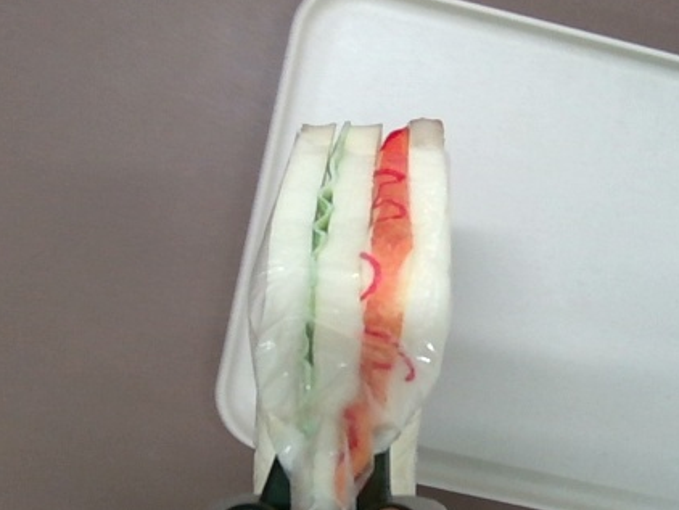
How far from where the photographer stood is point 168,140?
14.01 inches

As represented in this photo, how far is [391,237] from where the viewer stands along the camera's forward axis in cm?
15.5

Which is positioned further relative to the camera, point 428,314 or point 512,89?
point 512,89

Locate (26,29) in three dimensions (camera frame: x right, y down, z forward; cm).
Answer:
(-17.0, -12.3, 35.4)

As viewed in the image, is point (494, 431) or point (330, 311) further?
point (494, 431)

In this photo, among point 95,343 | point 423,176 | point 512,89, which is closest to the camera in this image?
point 423,176

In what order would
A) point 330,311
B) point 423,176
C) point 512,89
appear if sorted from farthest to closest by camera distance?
point 512,89, point 423,176, point 330,311

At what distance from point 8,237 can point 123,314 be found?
77mm

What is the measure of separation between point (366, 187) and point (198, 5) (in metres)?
0.233

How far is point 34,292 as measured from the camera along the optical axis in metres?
0.367

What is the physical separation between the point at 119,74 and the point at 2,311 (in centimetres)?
15.1

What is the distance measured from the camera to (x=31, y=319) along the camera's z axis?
1.211ft

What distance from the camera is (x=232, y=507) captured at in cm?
12.1

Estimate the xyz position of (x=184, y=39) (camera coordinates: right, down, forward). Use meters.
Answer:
(-0.084, -0.118, 0.350)

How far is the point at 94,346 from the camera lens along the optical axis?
1.209 ft

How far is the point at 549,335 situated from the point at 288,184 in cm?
23.6

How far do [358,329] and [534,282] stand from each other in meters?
0.231

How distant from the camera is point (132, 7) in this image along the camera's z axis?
350mm

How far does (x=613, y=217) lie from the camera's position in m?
0.343

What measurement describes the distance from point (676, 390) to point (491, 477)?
120mm

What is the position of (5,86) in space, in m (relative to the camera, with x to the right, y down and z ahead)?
(-0.183, -0.093, 0.358)

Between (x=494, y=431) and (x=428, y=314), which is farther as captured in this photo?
(x=494, y=431)

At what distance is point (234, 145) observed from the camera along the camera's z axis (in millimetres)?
354
